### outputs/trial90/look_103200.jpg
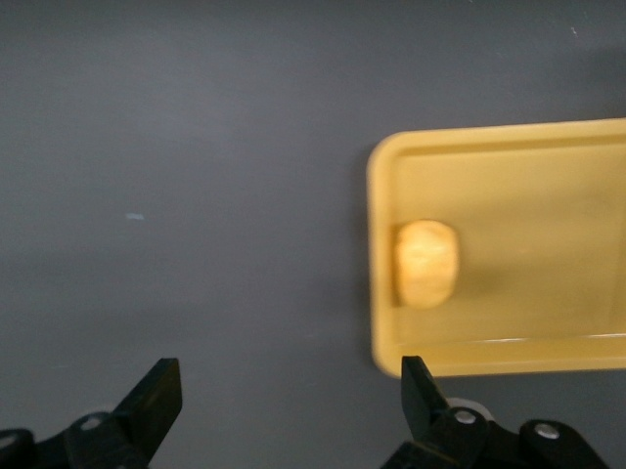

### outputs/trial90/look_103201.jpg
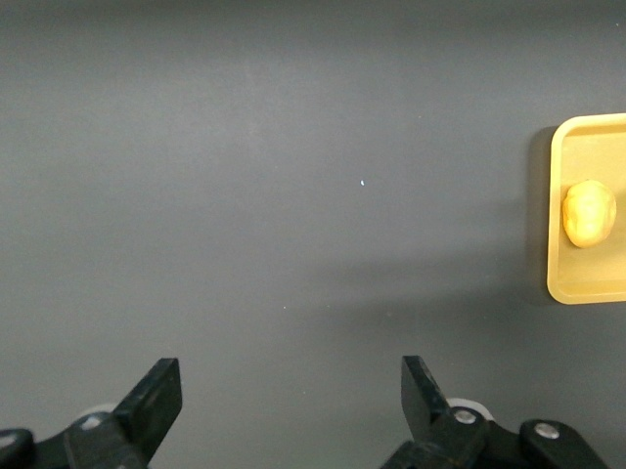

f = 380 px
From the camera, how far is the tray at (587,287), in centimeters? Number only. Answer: 56.2
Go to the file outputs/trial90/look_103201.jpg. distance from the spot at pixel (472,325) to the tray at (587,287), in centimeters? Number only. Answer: 17.6
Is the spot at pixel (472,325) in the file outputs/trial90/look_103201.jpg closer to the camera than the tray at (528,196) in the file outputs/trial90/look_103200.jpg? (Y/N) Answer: N
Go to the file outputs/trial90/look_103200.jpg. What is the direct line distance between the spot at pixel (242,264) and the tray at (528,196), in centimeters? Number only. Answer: 31.4
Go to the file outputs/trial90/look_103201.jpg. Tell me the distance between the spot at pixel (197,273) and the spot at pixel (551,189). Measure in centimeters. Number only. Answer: 52.8
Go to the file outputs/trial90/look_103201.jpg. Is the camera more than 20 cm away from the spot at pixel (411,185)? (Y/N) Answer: Y
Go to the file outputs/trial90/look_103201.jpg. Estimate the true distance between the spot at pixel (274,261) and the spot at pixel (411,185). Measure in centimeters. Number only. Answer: 23.3
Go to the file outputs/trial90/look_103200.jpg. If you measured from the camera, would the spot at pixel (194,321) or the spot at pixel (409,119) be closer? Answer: spot at pixel (409,119)
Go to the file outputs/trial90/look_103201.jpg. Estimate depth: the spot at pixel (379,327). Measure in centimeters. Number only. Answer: 58.8
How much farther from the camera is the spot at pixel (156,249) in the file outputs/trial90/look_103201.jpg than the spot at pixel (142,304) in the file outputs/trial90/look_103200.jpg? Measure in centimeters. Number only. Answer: 13.2
